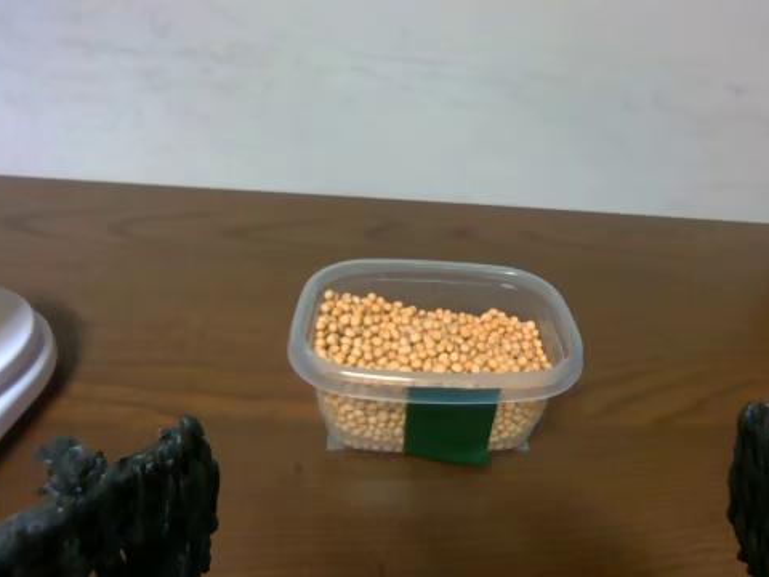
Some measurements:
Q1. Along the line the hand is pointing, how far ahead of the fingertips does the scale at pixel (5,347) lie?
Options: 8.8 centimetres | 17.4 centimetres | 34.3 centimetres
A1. 17.4 centimetres

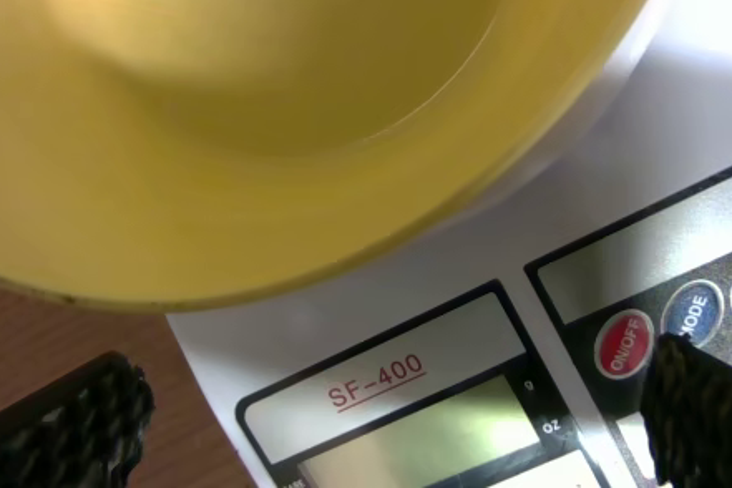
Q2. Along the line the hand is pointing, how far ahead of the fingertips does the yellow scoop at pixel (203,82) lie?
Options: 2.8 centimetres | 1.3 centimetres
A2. 2.8 centimetres

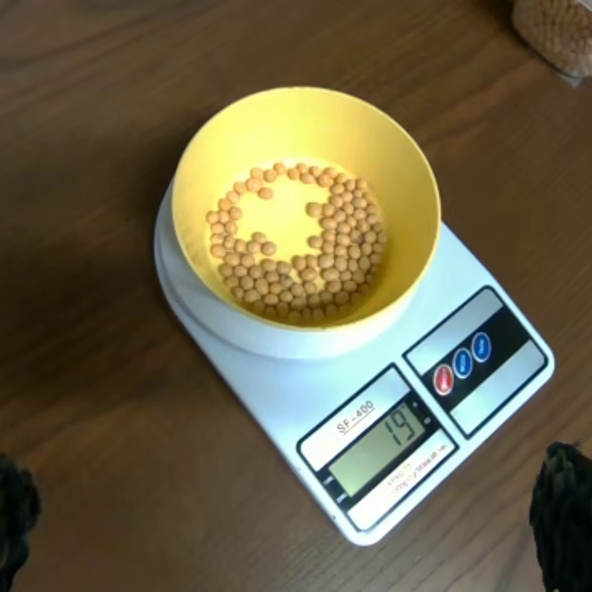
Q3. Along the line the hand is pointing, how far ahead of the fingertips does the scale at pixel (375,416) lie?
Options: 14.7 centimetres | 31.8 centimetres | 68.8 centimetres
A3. 14.7 centimetres

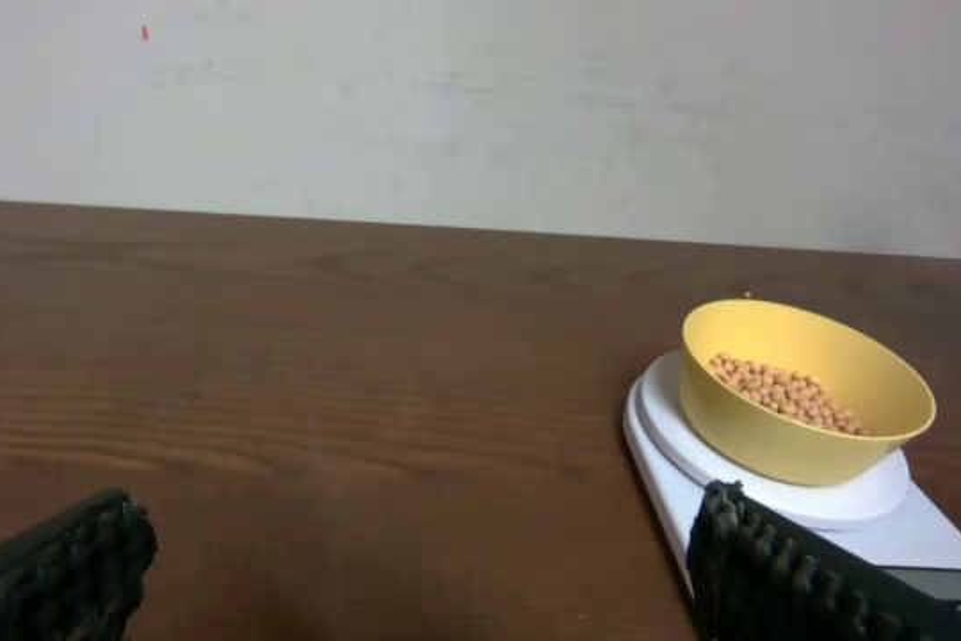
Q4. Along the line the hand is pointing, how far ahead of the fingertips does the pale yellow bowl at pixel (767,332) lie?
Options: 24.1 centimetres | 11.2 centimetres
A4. 24.1 centimetres

